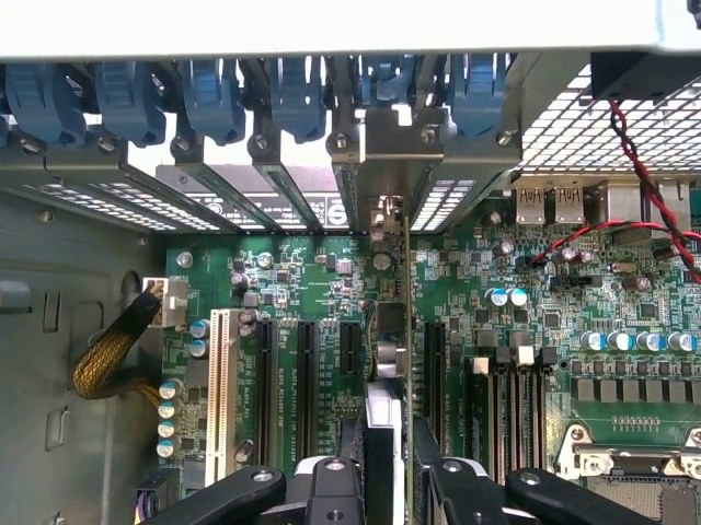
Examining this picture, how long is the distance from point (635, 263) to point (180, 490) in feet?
0.816

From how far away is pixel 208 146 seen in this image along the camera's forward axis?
0.111m

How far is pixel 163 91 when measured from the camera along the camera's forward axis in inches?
4.16

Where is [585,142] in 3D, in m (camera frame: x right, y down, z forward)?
(0.081, -0.043, 0.146)

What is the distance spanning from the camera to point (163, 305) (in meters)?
0.194

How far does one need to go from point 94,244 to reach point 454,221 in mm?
150

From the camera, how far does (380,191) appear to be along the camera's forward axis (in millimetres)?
136

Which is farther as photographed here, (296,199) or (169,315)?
(169,315)

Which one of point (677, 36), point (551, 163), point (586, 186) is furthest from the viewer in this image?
point (586, 186)

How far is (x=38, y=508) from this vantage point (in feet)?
0.484

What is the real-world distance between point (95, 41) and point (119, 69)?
1.15 inches

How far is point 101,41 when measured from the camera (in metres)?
0.069

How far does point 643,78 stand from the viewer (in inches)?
3.11

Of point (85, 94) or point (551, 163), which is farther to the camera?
point (551, 163)

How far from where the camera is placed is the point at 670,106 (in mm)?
120

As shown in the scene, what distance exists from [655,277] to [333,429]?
17.4 cm

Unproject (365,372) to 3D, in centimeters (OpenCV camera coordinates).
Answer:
(0.8, 5.2, 21.2)

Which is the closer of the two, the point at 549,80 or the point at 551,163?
the point at 549,80

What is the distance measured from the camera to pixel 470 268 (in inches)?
8.42

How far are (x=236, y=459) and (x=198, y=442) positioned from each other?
2.2 cm

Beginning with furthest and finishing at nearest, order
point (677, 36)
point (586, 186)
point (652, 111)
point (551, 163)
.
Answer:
point (586, 186) > point (551, 163) > point (652, 111) > point (677, 36)

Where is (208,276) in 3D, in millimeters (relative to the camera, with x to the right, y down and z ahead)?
(-72, 4, 220)

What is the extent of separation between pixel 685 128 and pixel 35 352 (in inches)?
8.85
